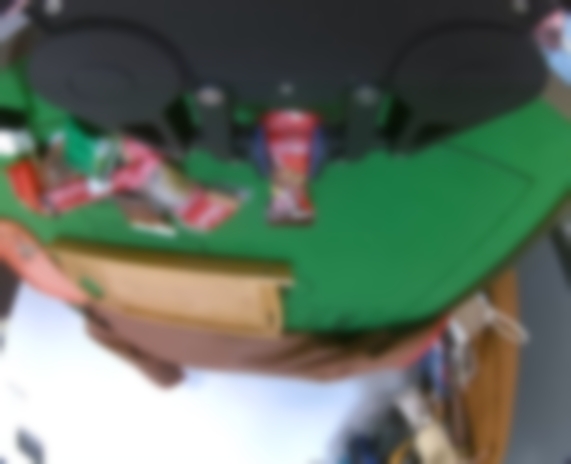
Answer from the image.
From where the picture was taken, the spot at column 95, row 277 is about 38.0 cm away.
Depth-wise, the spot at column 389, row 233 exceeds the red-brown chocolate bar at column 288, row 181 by 9.8 cm.
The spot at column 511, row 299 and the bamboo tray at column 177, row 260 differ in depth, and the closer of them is the bamboo tray at column 177, row 260.
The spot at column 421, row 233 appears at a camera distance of 25.3 cm.
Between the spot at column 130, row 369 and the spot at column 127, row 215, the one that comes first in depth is the spot at column 127, row 215.
